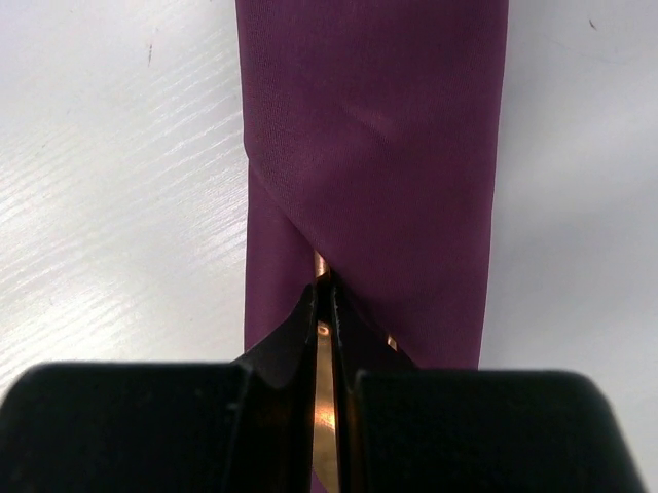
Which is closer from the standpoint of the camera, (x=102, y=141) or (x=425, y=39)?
(x=425, y=39)

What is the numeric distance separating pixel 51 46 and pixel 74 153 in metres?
0.039

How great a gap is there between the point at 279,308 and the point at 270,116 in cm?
6.9

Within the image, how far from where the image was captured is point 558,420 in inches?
1.20

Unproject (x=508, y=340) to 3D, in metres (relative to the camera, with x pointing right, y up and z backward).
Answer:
(0.070, -0.037, -0.158)

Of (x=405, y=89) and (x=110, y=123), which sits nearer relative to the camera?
(x=405, y=89)

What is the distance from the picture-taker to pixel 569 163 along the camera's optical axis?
0.140m

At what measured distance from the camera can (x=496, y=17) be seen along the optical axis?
0.404 ft

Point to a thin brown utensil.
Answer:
(324, 409)

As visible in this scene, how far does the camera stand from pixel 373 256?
13.7cm

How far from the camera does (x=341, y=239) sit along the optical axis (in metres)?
0.136

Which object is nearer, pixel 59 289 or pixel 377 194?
pixel 377 194

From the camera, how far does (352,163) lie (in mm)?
132

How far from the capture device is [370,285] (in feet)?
0.456

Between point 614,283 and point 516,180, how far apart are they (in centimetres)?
5.5

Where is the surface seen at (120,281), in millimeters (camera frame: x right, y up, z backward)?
(-89, -15, -169)

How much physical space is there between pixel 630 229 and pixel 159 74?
0.591 ft

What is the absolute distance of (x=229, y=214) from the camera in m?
0.157
